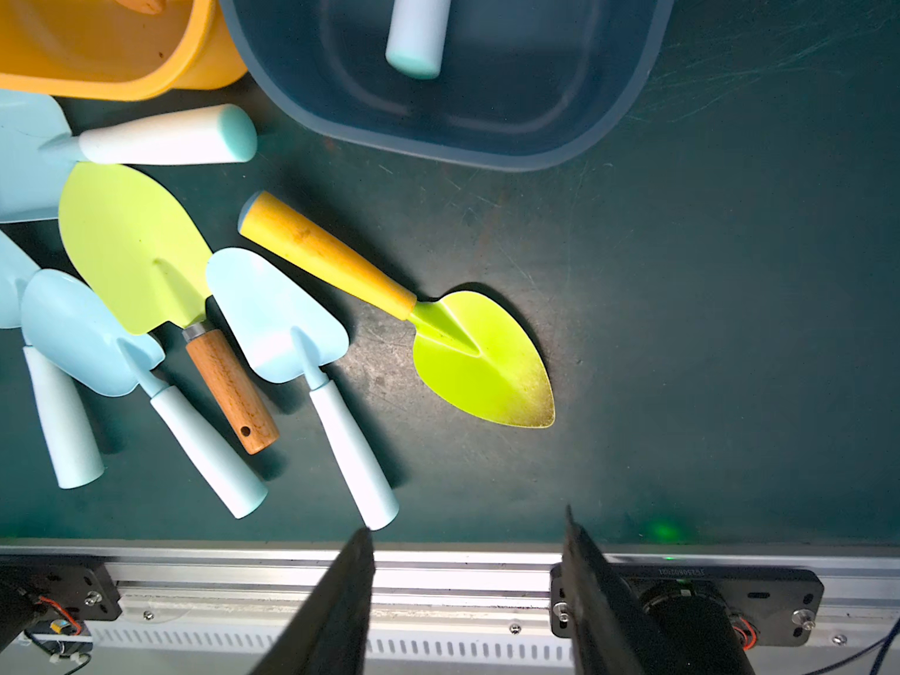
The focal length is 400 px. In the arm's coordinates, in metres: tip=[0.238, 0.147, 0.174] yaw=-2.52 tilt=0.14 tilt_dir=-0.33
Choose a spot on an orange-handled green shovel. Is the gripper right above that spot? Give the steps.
Orange-handled green shovel: at (478, 360)
Going straight down, the gripper lands at: (491, 325)
Error right in the picture: about -0.008 m
Error up in the picture: about -0.024 m
Picture right, in the arm's axes = (cos(yaw), sin(yaw)) = (cos(-2.52), sin(-2.52)) = (-0.813, -0.582)
Picture up, in the arm's axes = (-sin(yaw), cos(yaw)) = (0.582, -0.813)
Move = error right * picture right + error up * picture up = -0.008 * (-0.813, -0.582) + (-0.024) * (0.582, -0.813) = (-0.007, 0.024) m
Target = tip + move = (0.238, 0.147) + (-0.007, 0.024) = (0.231, 0.171) m
Distance to move = sqrt((-0.007)^2 + 0.024^2) = 0.025 m
Lined up (within 0.02 m)? 0.025 >= 0.02, so no
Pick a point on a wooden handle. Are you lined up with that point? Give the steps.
Wooden handle: at (270, 223)
Going straight down, the gripper lands at: (491, 325)
Error right in the picture: about -0.116 m
Error up in the picture: about 0.060 m
Picture right, in the arm's axes = (cos(yaw), sin(yaw)) = (cos(-2.52), sin(-2.52)) = (-0.813, -0.582)
Picture up, in the arm's axes = (-sin(yaw), cos(yaw)) = (0.582, -0.813)
Move = error right * picture right + error up * picture up = -0.116 * (-0.813, -0.582) + 0.060 * (0.582, -0.813) = (0.129, 0.019) m
Target = tip + move = (0.238, 0.147) + (0.129, 0.019) = (0.367, 0.166) m
Distance to move = sqrt(0.129^2 + 0.019^2) = 0.130 m
Lined up (within 0.02 m)? 0.130 >= 0.02, so no
